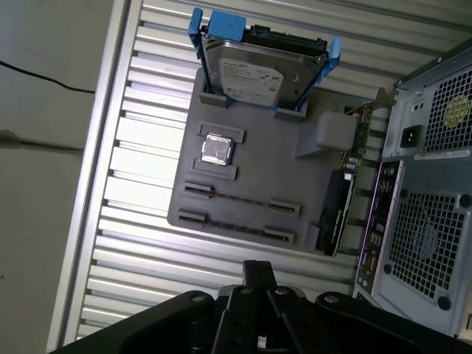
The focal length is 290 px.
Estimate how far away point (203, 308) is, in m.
0.10
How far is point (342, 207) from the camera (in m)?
0.30
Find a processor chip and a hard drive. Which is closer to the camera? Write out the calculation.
Processor chip: pixel (217, 147), depth ≈ 35.9 cm
Hard drive: pixel (258, 66), depth ≈ 25.1 cm
Compare the depths: 25.1 < 35.9
Closer to the camera: hard drive
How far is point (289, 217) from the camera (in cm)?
37.1
